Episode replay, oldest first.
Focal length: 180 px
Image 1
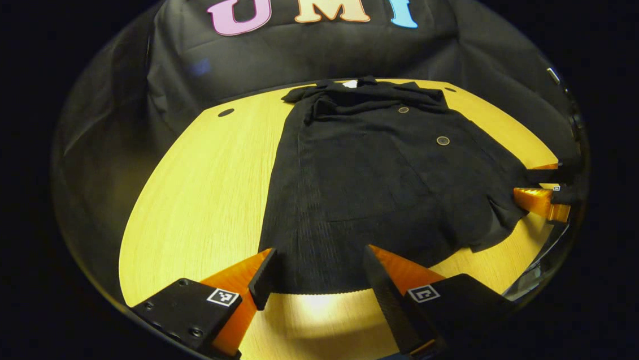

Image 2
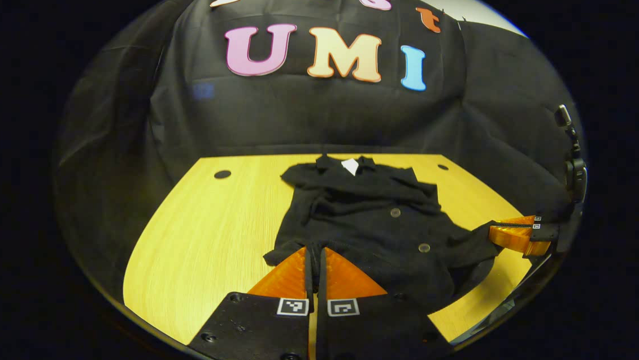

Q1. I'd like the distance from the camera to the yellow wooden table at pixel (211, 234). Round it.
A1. The yellow wooden table at pixel (211, 234) sits about 26 centimeters away.

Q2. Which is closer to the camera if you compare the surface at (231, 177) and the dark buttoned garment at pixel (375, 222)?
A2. That would be the dark buttoned garment at pixel (375, 222).

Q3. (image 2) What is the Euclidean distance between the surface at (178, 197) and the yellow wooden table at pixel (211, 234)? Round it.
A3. Around 17 centimeters, point to point.

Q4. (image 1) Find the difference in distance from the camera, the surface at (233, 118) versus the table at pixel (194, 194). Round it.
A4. By about 19 centimeters.

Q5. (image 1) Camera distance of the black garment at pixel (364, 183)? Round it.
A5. Somewhere near 18 centimeters.

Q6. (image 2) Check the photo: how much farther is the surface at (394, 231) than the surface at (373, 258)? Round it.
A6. Something like 5 centimeters.

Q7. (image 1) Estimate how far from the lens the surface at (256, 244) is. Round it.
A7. Roughly 15 centimeters.

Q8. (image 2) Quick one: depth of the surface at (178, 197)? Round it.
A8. 33 centimeters from the camera.

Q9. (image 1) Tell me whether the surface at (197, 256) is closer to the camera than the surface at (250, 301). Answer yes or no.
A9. no

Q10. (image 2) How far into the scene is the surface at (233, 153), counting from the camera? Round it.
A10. 74 centimeters or so.

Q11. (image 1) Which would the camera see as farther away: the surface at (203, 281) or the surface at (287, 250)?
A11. Probably the surface at (287, 250).

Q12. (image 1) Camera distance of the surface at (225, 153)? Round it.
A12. Somewhere near 27 centimeters.

